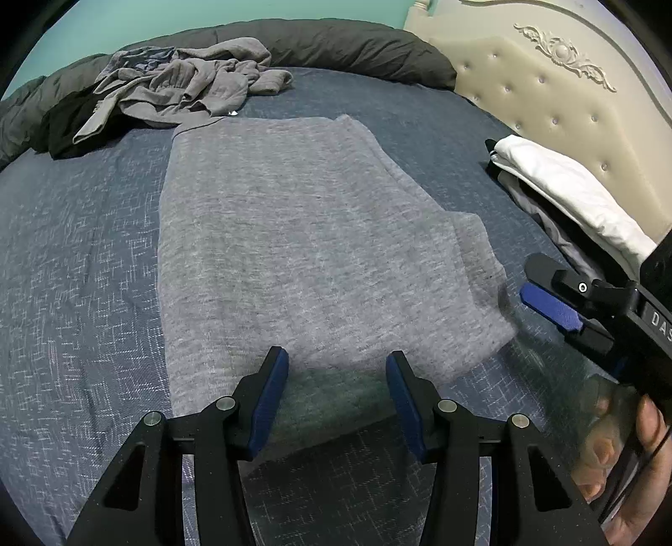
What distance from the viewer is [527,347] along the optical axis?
0.606 ft

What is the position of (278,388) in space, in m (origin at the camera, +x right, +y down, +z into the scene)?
(-0.024, 0.041, 0.097)

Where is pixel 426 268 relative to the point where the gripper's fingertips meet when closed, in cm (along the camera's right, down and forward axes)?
(5.6, -4.6, 2.3)

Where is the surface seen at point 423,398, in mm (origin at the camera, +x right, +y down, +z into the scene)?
(30, 39, 81)

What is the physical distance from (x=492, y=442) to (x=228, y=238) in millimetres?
162

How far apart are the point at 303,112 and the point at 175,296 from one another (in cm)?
38.4

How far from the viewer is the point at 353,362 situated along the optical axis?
0.403 ft

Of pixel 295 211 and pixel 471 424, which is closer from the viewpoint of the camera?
pixel 471 424

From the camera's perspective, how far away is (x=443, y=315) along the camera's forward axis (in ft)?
0.464

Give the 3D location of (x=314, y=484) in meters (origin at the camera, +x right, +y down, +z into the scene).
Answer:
(-0.012, 0.105, 0.108)

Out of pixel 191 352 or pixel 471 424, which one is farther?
pixel 191 352

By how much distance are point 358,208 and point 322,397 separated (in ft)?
0.431

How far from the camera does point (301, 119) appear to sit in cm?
24.2

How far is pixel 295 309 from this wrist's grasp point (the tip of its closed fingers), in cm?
3.1

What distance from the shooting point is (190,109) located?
0.298m

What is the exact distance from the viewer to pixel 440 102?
0.582m

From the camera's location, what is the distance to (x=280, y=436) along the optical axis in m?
0.098

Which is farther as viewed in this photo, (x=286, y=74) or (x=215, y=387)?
(x=286, y=74)

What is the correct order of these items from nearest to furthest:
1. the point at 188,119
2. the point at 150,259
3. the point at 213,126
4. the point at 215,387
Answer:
the point at 215,387, the point at 150,259, the point at 213,126, the point at 188,119

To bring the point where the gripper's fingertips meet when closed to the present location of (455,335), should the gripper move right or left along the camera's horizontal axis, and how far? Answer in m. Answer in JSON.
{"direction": "right", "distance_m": 0.069}

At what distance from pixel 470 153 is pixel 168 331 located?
537 mm

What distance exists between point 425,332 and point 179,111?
0.448m

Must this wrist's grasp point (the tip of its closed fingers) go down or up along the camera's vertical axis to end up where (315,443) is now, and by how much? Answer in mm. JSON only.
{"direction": "down", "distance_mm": 39}

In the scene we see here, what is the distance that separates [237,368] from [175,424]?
44 millimetres

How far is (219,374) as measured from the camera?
0.340ft

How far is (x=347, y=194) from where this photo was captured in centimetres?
19.1

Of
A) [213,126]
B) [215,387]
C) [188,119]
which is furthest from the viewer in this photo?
[188,119]
